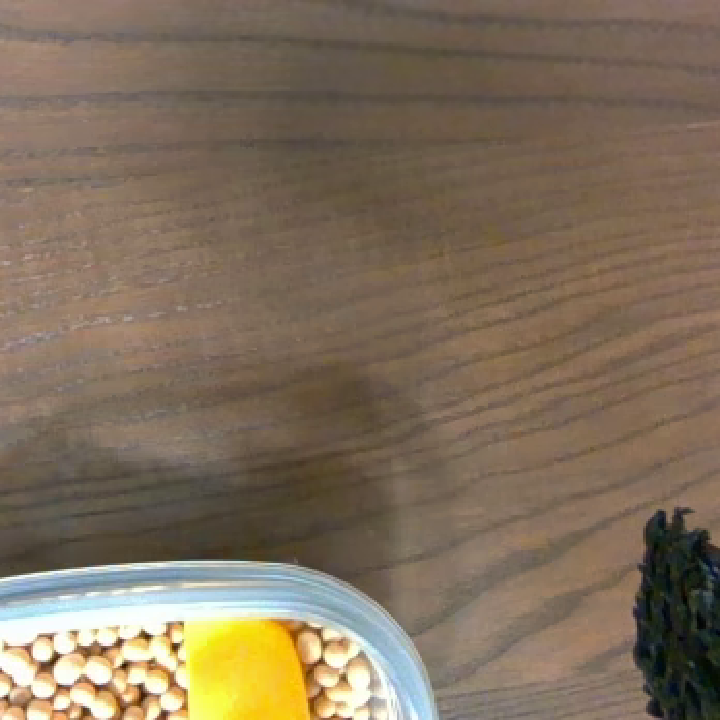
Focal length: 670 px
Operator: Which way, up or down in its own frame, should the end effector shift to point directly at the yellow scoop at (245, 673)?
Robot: Down
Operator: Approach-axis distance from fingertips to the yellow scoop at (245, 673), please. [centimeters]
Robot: 5 cm
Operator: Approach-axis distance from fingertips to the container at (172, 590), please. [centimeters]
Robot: 5 cm
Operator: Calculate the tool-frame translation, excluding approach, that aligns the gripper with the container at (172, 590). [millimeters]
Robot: Left: 27 mm and down: 45 mm
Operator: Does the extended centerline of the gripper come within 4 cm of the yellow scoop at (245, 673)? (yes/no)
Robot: No
